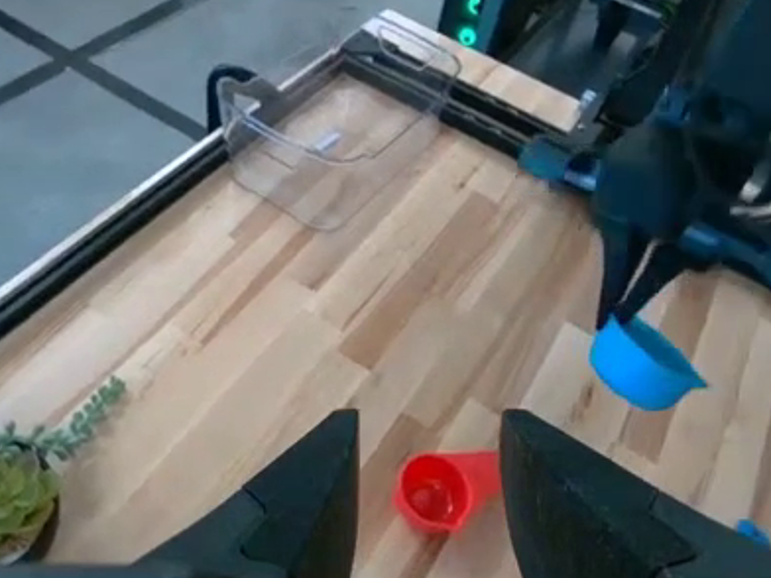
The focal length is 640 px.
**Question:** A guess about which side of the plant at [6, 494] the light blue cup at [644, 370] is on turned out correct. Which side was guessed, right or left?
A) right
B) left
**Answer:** A

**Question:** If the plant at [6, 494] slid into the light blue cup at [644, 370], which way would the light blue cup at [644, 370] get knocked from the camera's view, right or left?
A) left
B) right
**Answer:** B

